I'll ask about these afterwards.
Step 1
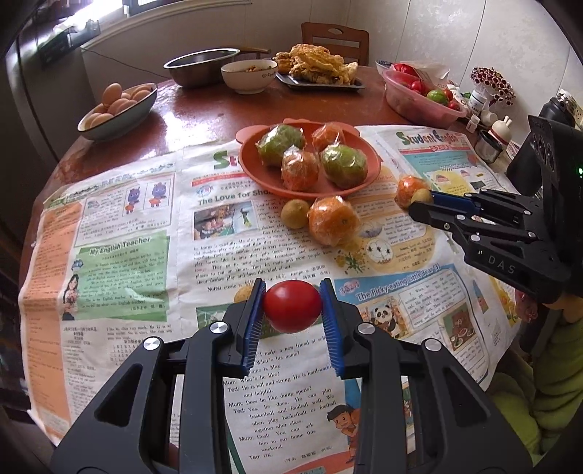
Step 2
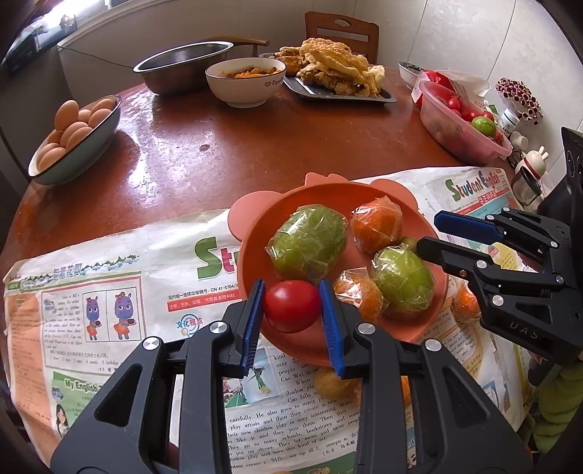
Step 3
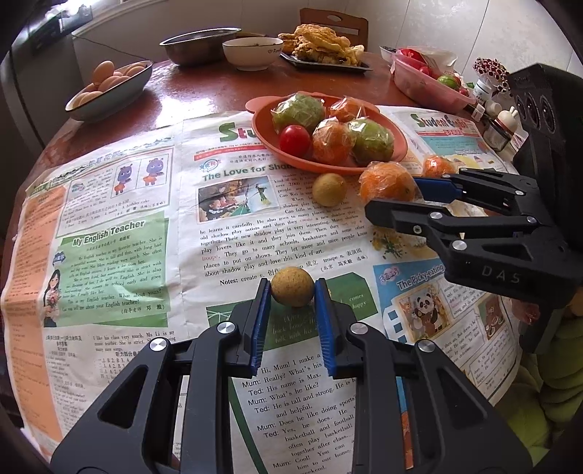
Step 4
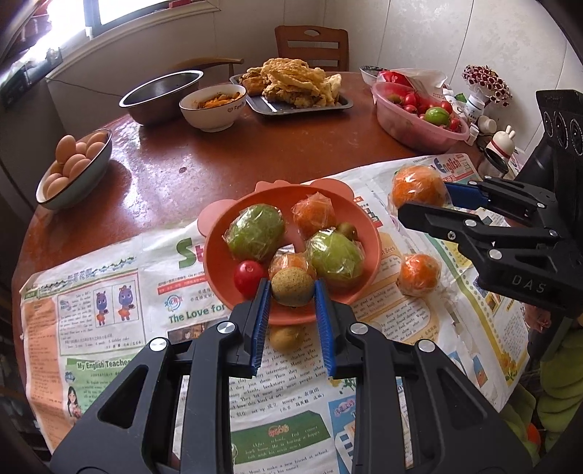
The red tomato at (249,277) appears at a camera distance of 17 cm.
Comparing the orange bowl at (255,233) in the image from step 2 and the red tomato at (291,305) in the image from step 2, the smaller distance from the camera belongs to the red tomato.
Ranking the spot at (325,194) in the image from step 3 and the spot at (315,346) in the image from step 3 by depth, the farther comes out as the spot at (325,194) in the image from step 3.
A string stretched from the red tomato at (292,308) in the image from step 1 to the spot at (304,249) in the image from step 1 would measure 10 cm.
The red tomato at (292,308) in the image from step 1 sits 10 cm from the camera.
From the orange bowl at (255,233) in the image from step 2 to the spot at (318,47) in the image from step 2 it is 36 cm.
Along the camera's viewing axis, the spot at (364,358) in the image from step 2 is 7 cm out.
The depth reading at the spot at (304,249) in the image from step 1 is 20 cm.
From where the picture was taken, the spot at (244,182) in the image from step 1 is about 23 cm away.
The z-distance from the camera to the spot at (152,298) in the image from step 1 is 16 cm.
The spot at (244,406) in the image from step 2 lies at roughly 11 cm from the camera.
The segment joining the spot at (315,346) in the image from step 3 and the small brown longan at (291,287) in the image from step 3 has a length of 4 cm.
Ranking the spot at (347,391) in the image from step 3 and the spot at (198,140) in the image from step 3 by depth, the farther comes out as the spot at (198,140) in the image from step 3.
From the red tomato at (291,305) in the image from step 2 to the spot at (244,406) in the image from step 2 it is 8 cm.
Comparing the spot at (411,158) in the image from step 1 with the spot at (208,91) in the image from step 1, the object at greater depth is the spot at (208,91) in the image from step 1.
